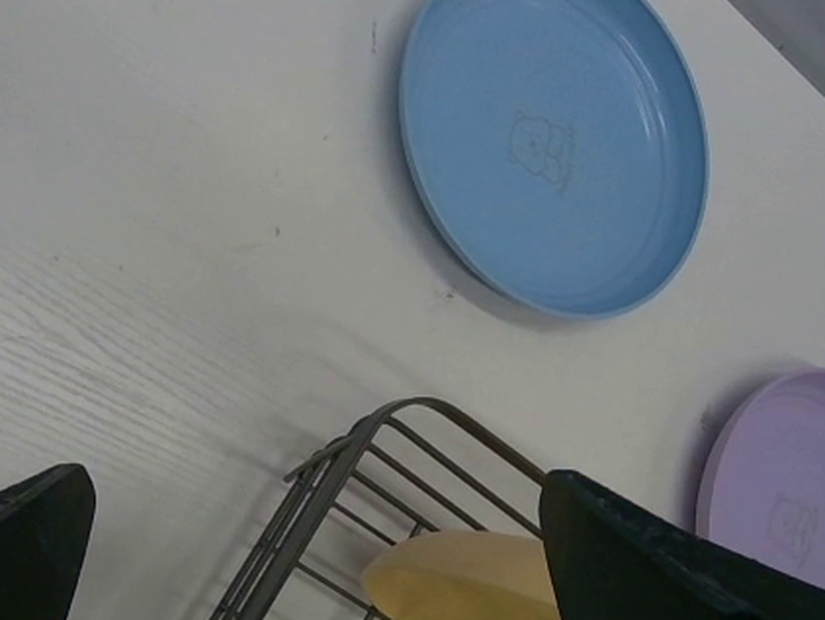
Is the gripper to the left of the blue plate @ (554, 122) in the image?
A: No B: Yes
B
Tell me how far into the scene the blue plate sits, measured from the camera.
A: 42 cm B: 125 cm C: 24 cm D: 72 cm
A
